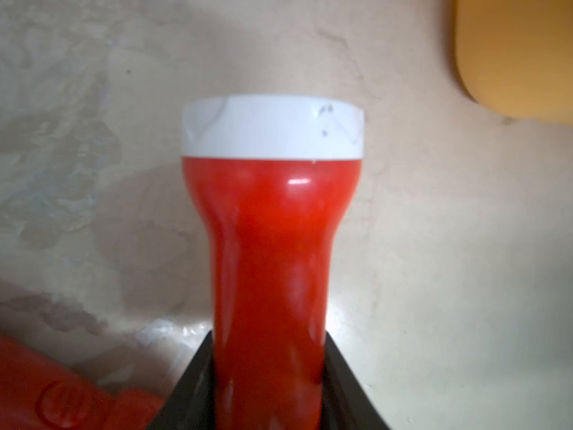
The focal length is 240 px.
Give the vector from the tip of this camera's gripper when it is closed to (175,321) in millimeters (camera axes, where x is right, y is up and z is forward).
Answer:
(-48, 0, 18)

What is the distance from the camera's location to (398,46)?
0.130 metres

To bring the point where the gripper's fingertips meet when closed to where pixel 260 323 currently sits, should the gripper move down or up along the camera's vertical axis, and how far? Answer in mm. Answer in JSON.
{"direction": "up", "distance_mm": 22}

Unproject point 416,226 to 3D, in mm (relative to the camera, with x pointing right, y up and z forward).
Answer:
(77, -6, 147)

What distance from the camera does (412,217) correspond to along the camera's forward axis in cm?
14.6

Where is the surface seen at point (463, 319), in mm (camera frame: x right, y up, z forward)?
(116, -64, 167)

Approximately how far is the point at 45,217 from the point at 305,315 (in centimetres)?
11.1

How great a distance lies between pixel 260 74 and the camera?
112 millimetres

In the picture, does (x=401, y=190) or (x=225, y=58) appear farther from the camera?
(x=401, y=190)

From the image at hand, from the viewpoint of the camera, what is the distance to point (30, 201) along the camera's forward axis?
92mm

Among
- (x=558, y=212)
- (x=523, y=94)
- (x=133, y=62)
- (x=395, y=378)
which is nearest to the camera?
(x=133, y=62)

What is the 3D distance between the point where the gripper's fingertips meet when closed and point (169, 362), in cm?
5.9

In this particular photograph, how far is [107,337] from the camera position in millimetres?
106

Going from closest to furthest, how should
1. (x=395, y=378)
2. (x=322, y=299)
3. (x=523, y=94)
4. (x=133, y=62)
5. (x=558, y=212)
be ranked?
(x=322, y=299), (x=133, y=62), (x=523, y=94), (x=395, y=378), (x=558, y=212)

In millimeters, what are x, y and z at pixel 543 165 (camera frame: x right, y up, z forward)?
(172, 32, 170)

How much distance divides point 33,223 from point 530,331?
0.305m

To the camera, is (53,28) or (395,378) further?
(395,378)

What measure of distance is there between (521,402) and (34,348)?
0.309 m

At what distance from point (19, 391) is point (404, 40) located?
215mm

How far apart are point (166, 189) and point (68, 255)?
0.048m

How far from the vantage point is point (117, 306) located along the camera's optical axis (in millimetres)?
106

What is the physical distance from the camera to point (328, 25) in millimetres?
118

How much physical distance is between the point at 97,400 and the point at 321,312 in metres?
0.092

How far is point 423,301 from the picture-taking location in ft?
0.511

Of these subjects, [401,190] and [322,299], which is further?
[401,190]

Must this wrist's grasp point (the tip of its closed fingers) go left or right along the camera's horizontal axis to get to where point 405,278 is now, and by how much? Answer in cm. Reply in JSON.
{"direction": "right", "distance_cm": 7.7}

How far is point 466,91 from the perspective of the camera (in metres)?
0.146
